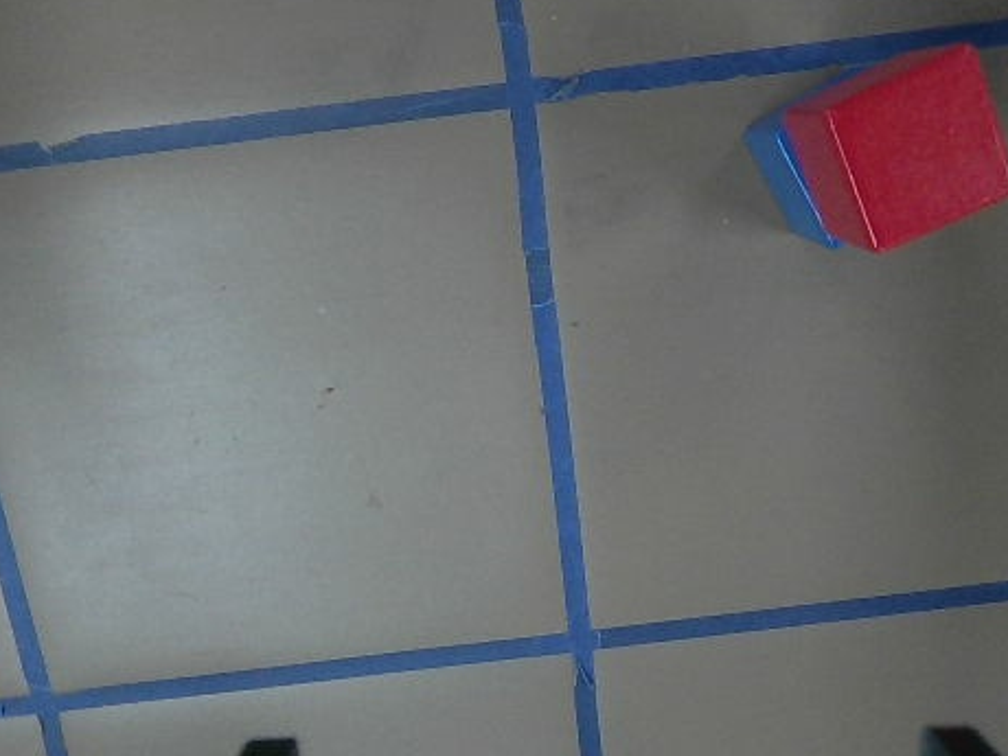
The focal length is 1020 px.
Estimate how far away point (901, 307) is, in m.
0.420
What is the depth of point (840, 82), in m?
0.367
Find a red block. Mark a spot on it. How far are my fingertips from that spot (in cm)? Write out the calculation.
Where the fingertips would meet: at (603, 754), depth ≈ 16.0 cm
Red block: at (901, 145), depth ≈ 31.1 cm
Forward = object depth - fingertip depth = 31.1 - 16.0 = 15.1 cm
Right of the fingertips ≈ 10.2 cm
Down from the fingertips ≈ -13.2 cm
Straight-line distance = √(forward² + right² + down²) = √(15.1² + 10.2² + (-13.2)²) = 22.5 cm
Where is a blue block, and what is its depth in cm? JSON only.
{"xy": [765, 136], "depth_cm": 37.1}
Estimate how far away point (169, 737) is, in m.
0.463
